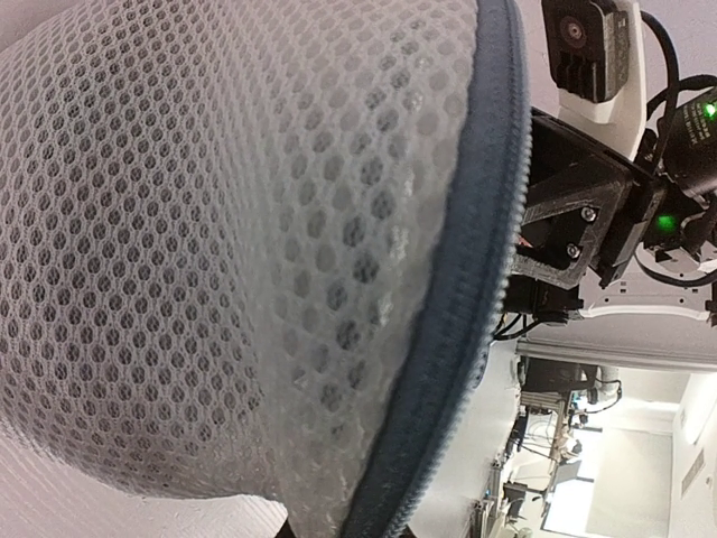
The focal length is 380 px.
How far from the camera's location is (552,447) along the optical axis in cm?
248.8

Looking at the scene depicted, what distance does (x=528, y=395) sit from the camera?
8.076 feet

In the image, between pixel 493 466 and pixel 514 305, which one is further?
pixel 493 466

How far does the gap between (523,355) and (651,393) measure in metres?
4.638

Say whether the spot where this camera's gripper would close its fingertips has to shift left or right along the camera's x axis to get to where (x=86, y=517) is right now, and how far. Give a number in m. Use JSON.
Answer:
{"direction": "left", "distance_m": 0.125}

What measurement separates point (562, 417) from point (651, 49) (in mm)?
2915

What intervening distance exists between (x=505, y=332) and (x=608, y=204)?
474mm

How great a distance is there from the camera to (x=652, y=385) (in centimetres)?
357.4

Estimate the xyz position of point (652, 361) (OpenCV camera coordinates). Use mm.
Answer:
(642, 208, 615)

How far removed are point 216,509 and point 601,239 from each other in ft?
0.850

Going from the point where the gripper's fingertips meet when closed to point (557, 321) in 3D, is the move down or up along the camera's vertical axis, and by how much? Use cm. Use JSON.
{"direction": "down", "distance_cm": 3.0}

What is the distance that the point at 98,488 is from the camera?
13.3 cm

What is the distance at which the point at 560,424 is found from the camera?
253.7cm

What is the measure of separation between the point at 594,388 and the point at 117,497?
7.350 ft

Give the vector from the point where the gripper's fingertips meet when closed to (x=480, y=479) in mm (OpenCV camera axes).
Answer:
(280, 408, 603)

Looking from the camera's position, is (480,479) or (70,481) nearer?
(70,481)

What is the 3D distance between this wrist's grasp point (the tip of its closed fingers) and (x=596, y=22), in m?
0.183

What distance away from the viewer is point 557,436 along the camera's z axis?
8.167 feet

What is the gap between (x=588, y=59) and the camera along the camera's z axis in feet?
0.426

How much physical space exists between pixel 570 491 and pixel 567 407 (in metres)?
2.386

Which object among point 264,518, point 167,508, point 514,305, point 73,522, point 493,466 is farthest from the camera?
point 493,466

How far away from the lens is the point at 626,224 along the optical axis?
0.152 meters

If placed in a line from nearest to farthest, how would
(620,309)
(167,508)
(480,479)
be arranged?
(167,508) → (620,309) → (480,479)

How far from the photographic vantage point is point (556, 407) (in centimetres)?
261.6

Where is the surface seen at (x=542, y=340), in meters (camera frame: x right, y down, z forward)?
(0.447, 0.178, 0.798)

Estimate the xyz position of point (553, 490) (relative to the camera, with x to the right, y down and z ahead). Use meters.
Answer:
(1.457, 1.615, 2.124)
